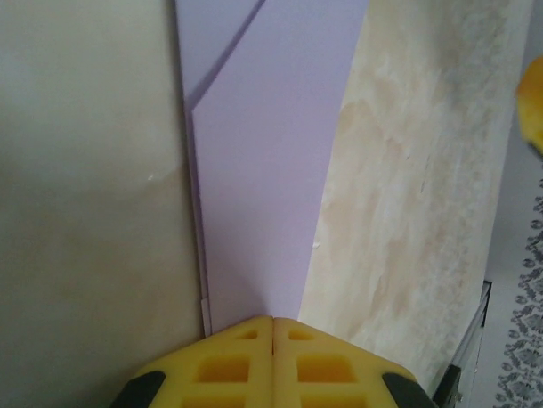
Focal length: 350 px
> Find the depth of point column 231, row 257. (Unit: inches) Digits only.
3.2
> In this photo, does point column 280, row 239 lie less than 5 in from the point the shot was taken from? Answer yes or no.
yes
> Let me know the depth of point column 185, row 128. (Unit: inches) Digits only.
2.7
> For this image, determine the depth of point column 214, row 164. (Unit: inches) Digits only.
2.9
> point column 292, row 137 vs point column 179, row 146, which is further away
point column 292, row 137
